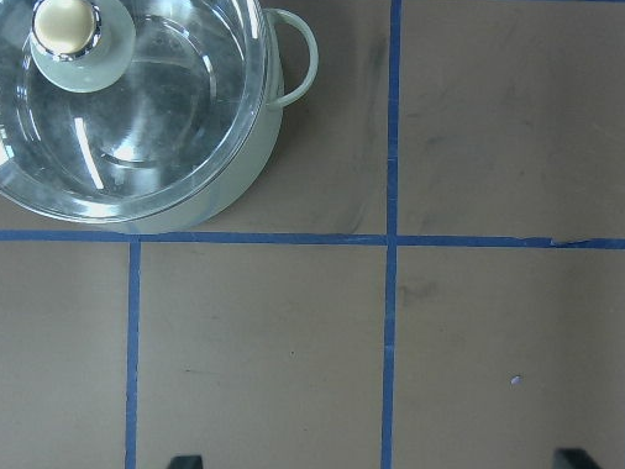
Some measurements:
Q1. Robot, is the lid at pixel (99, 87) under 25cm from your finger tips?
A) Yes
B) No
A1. B

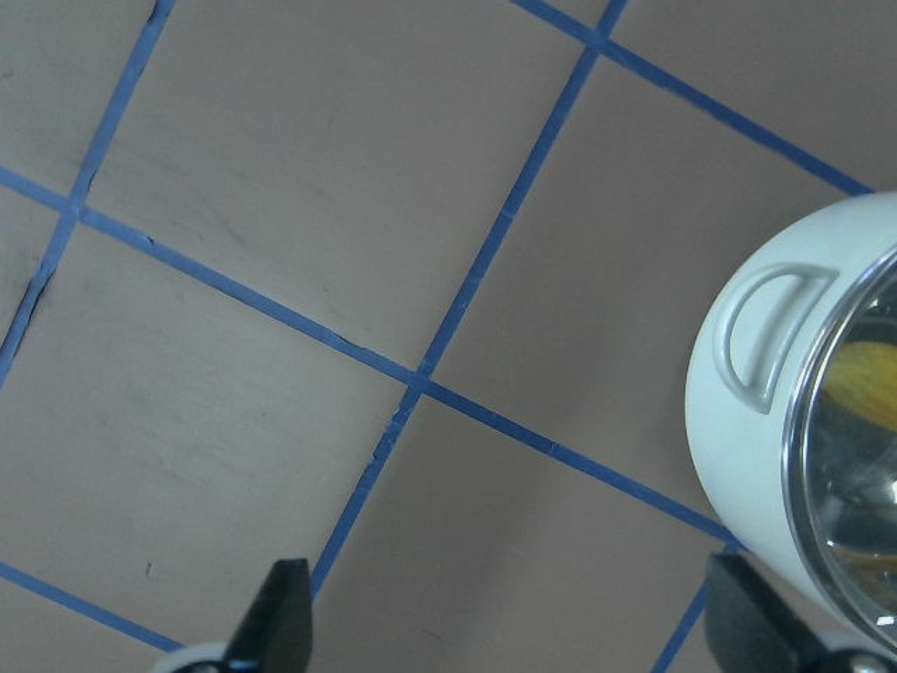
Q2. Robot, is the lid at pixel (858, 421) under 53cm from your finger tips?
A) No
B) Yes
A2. B

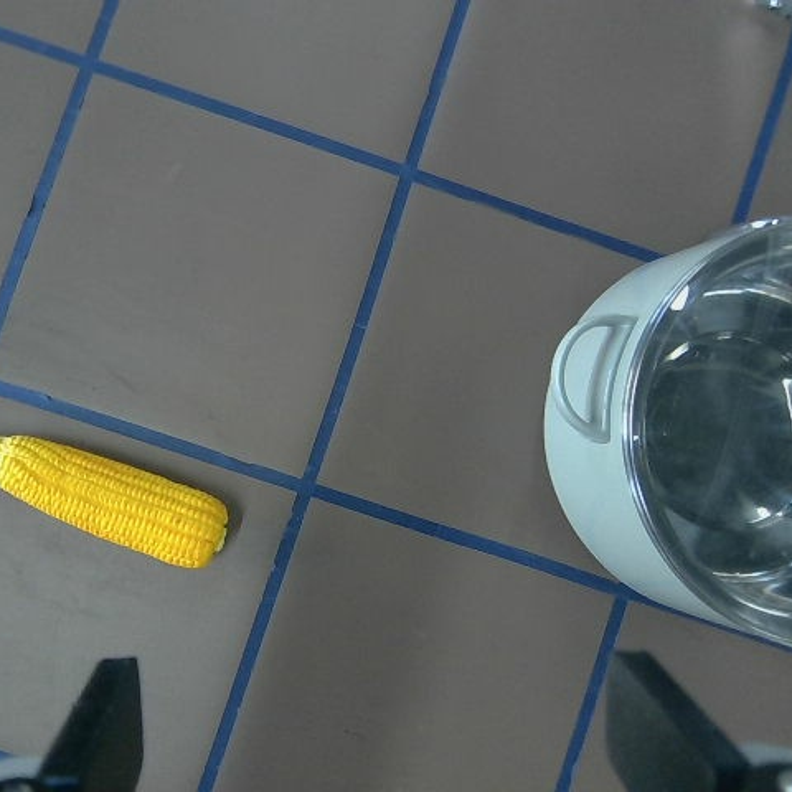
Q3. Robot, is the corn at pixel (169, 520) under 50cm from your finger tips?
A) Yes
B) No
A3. A

